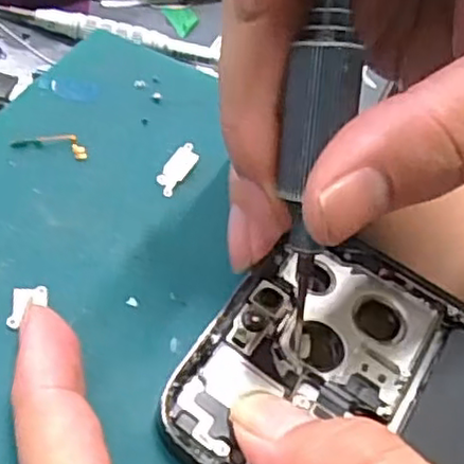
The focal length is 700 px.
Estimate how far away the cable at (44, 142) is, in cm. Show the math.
Edges: (11, 143), (88, 158)
Physical size ≈ 2.4 cm
Size in the image = √((88 - 11)² + (158 - 143)²) = 78 px
Distance = focal length × physical size / size in the image = 700 × 2.4 / 78 = 21.5 cm
